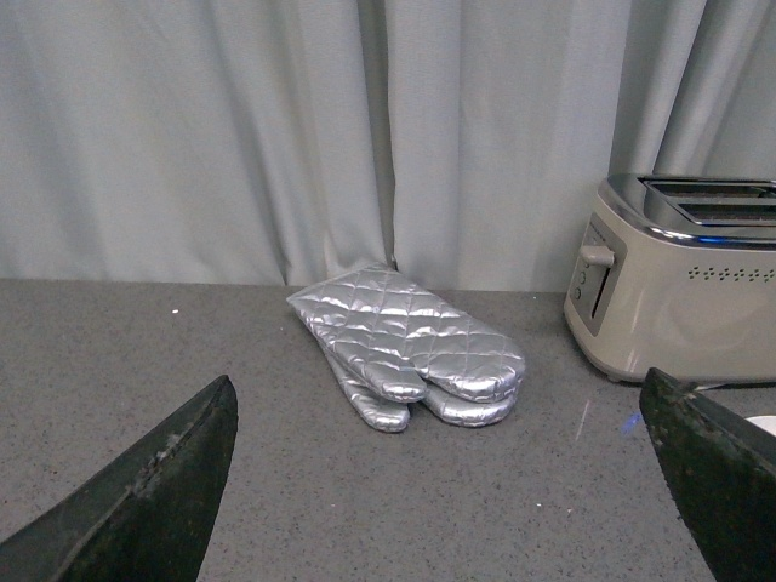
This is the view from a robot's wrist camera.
how much further does the gripper need to advance to be level with the toaster
1) 1.399 m
2) 0.656 m
3) 2.981 m
4) 0.308 m

4

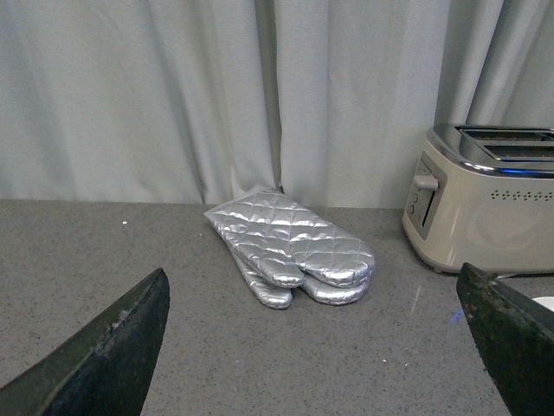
how much further does the gripper need to advance to be level with the toaster
1) 0.307 m
2) 0.584 m
3) 1.110 m
4) 2.110 m

1

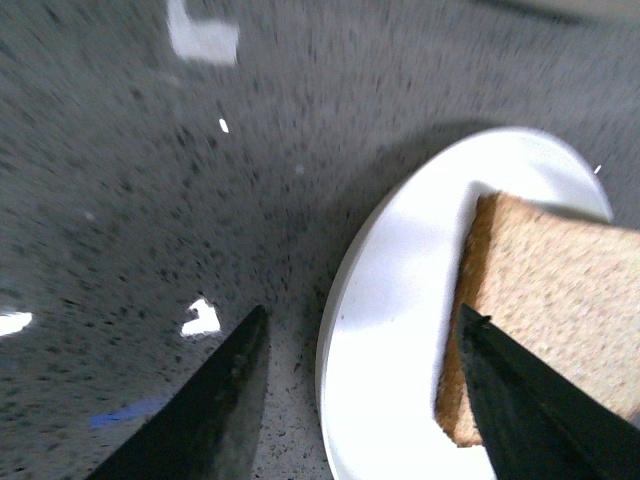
how much further does the gripper need to advance to be level with the bread
1) 0.023 m
2) 0.068 m
3) 0.033 m
4) 0.047 m

2

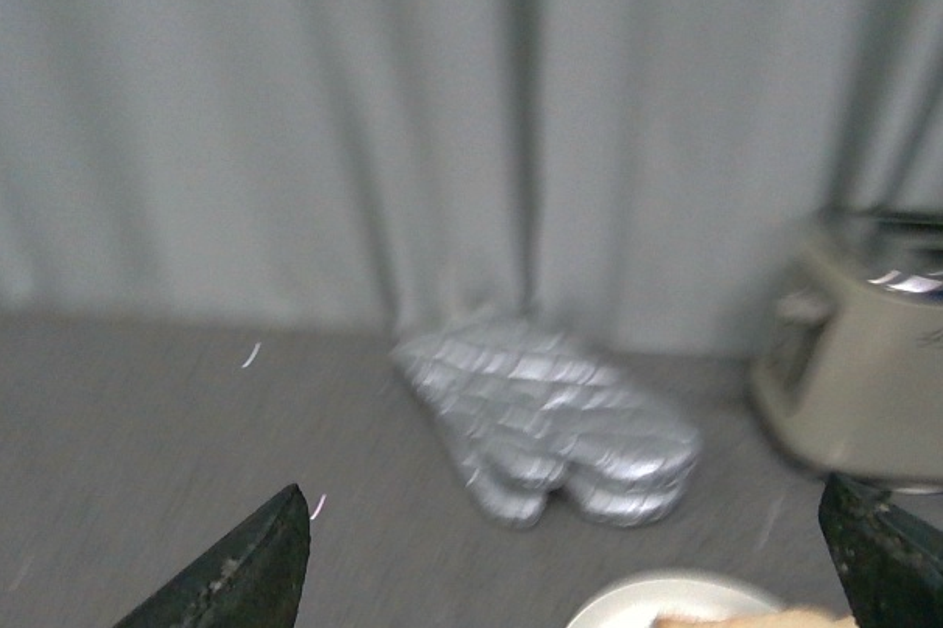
how much further does the gripper need to advance to be level with the toaster
1) 0.214 m
2) 0.308 m
3) 0.148 m
4) 0.103 m

2

